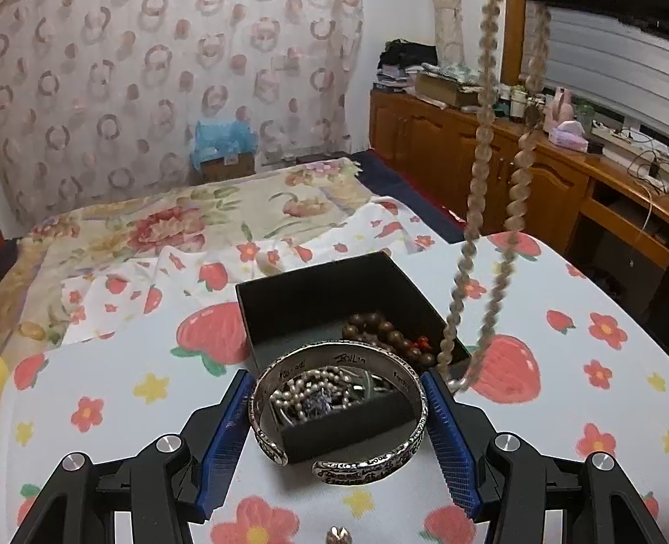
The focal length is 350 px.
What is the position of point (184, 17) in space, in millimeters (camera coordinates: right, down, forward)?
(-798, -1368, 1342)

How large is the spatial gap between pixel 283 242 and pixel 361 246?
0.634 ft

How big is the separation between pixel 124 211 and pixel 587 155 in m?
1.84

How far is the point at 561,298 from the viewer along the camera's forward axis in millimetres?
330

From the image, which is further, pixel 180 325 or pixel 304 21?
pixel 304 21

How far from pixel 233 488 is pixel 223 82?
6.557ft

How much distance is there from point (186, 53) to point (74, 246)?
49.07 inches

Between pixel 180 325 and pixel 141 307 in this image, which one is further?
pixel 141 307

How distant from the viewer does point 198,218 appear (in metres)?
1.05

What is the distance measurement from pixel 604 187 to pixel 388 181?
847 mm

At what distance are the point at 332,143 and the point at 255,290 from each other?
1.99 meters

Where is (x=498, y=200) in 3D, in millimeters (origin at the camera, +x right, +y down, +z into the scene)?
(737, -331, 1413)

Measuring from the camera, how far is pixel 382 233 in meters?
0.88

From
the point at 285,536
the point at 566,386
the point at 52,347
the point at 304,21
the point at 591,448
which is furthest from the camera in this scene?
the point at 304,21

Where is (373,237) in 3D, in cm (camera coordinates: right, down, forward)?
(10.1, -9.0, 88.7)

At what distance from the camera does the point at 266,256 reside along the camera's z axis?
75.0 centimetres

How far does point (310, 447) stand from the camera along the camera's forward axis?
189 millimetres

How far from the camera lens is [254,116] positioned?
1.85 meters

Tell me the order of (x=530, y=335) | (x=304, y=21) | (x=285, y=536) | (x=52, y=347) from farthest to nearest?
(x=304, y=21) → (x=52, y=347) → (x=530, y=335) → (x=285, y=536)

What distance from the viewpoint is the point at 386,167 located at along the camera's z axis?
1.35m

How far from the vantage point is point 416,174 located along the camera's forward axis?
192.2 centimetres

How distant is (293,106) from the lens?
6.225 feet

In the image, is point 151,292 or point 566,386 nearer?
point 566,386
